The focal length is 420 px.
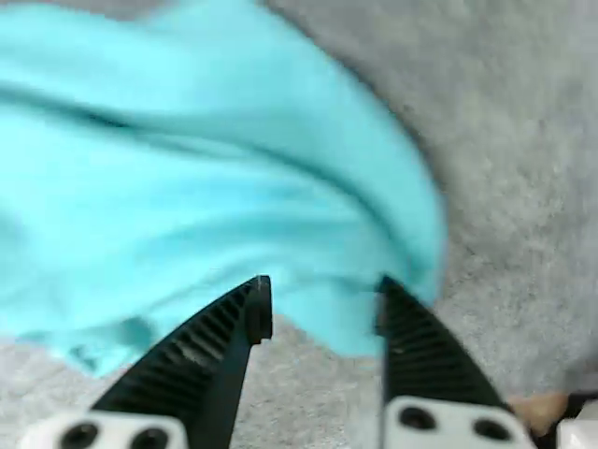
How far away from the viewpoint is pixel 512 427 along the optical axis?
7.2 centimetres

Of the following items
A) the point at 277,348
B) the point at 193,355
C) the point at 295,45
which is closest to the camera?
the point at 193,355

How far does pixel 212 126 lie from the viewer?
0.186 m

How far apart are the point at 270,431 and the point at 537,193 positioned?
0.207m

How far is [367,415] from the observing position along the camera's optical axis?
266 millimetres

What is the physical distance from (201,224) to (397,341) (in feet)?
0.384

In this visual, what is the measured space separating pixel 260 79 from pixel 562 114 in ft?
0.465

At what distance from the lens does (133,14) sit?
0.180 metres

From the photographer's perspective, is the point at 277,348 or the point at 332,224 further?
the point at 277,348

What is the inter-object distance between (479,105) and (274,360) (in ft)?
0.567

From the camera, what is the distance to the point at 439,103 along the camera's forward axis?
0.197m

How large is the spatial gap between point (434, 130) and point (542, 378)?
17.0 cm

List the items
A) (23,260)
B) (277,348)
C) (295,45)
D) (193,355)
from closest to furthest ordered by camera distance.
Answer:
(193,355), (295,45), (23,260), (277,348)

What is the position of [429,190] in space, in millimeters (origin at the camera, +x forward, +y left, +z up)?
(188, -62, 13)

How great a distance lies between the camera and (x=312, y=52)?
0.582 ft

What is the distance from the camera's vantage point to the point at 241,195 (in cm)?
18.6

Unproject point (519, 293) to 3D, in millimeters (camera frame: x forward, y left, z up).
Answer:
(235, -127, -41)

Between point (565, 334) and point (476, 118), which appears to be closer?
point (476, 118)

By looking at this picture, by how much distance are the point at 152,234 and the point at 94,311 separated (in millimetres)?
56

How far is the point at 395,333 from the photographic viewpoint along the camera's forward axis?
10.1 cm

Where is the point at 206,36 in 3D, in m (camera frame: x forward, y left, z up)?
(0.176, 0.034, 0.075)

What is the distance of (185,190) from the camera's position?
0.185m
